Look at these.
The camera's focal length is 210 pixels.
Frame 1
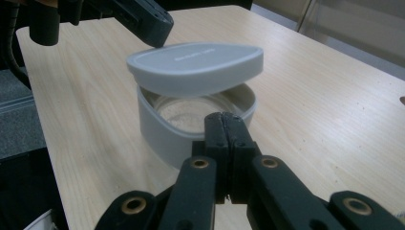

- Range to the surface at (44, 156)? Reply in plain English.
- About 394 millimeters from the camera.
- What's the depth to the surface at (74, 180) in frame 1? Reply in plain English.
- Estimated at 197 millimeters.
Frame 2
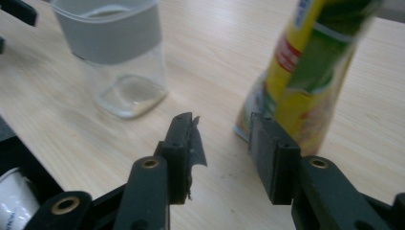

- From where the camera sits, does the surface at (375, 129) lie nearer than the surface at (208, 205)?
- no
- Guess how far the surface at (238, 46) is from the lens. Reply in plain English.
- That's 332 millimeters.
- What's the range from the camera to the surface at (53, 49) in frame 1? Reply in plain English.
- Close to 366 millimeters.
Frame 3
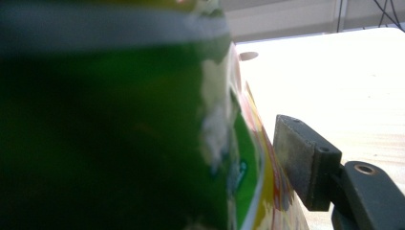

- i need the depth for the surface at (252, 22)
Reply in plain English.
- Maybe 1289 millimeters.
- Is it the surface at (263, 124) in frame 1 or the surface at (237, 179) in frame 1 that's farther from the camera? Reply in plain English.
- The surface at (263, 124) in frame 1, it's more distant.
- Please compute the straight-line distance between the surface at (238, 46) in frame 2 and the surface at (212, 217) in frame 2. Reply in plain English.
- 261 millimeters or so.
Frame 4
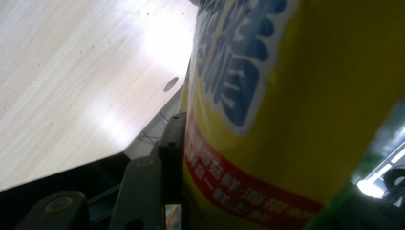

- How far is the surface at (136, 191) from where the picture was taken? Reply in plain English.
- Roughly 61 millimeters from the viewpoint.
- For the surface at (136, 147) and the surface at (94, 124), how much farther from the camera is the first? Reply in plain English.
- Approximately 1287 millimeters.
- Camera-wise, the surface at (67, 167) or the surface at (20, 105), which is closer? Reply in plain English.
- The surface at (20, 105) is the nearer one.
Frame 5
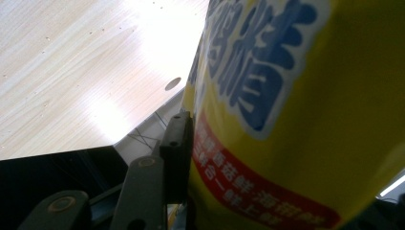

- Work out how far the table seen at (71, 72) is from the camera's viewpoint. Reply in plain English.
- Depth: 251 millimeters.
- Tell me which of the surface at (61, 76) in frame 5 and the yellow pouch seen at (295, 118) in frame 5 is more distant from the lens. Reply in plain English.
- That's the surface at (61, 76) in frame 5.
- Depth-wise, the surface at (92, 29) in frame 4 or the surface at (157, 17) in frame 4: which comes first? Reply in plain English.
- the surface at (92, 29) in frame 4
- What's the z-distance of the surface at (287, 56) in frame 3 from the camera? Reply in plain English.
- The surface at (287, 56) in frame 3 sits about 342 millimeters away.
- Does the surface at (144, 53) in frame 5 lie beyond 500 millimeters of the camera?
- no
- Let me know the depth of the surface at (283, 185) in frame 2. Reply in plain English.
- About 73 millimeters from the camera.
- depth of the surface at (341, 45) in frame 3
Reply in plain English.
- 335 millimeters or so.
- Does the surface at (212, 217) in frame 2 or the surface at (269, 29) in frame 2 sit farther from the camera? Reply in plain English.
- The surface at (269, 29) in frame 2, it's more distant.
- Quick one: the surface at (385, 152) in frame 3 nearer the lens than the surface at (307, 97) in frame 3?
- yes
